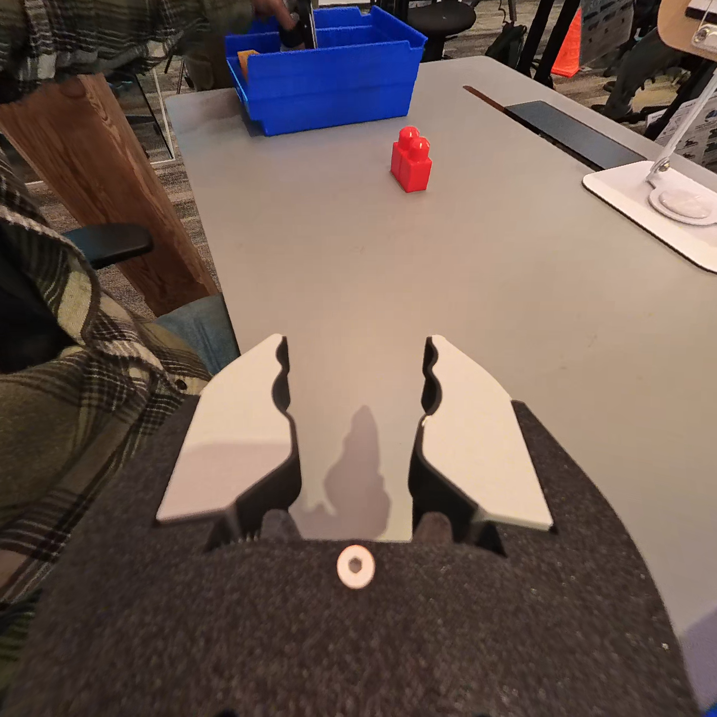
- The surface at (414, 275) is less than 18 cm from camera, true? (Y/N)
- N
- What's the distance to the surface at (419, 127) from the camera position?
- Around 53.4 cm.
- Determine whether the surface at (82, 186) is positioned at a distance of less than 30 cm from the camera. (Y/N)
- N
- Tell me the distance between the surface at (414, 275) and the surface at (173, 428).
- approx 30.7 cm
- the surface at (64, 341) or the surface at (156, 491) nearer to camera
- The nearer one is the surface at (156, 491).
- depth of the surface at (173, 428)
- Roughly 7.9 cm from the viewpoint.
